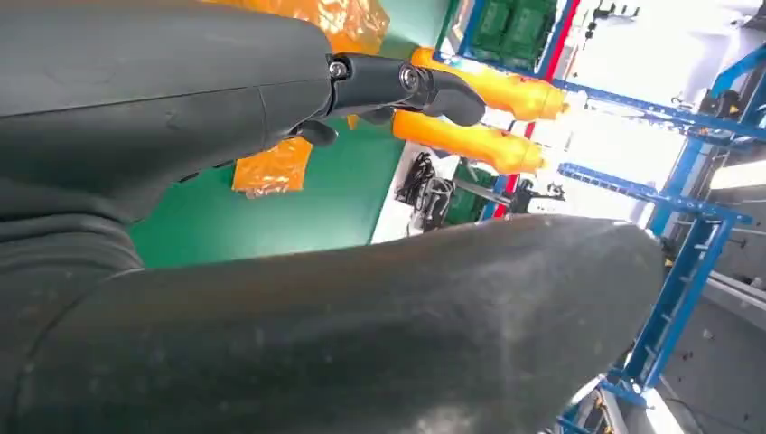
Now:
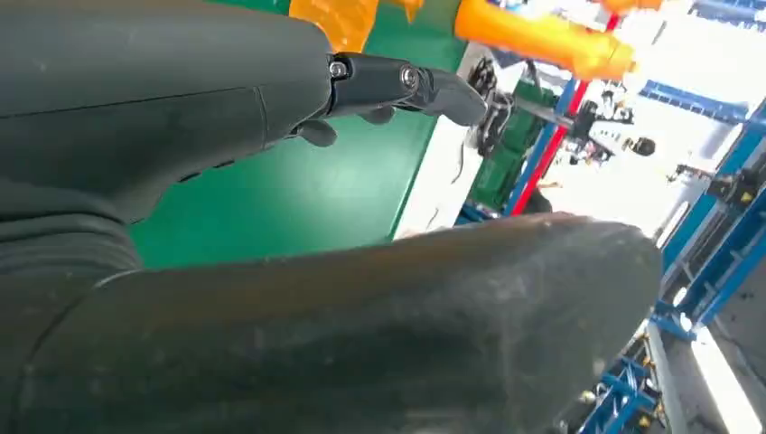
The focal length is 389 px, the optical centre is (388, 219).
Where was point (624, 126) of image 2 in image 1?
[557, 202]
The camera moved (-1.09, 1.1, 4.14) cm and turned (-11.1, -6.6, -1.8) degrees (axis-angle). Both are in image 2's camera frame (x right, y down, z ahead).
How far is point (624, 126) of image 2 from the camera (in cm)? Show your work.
Match in image 1: (557, 202)
Lens distortion: small
Without the rotation = (557, 202) rotated by (11.1, 6.6, 1.8) degrees = (621, 128)
Disparity in x = 621 - 624 = -3 px, too small to triangulate
Depth: about 359.0 cm
